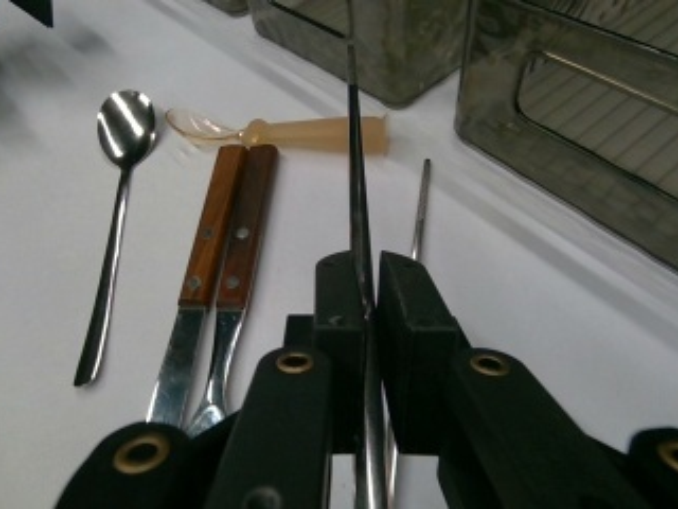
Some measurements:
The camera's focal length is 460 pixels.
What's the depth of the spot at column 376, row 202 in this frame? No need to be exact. 226mm
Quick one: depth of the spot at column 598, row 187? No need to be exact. 189mm
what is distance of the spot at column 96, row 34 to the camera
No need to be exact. 372mm
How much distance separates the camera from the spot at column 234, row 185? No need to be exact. 231mm
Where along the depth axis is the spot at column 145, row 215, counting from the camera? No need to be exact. 240mm
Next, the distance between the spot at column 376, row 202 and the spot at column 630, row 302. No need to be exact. 113mm
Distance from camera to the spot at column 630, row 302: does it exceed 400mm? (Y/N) N
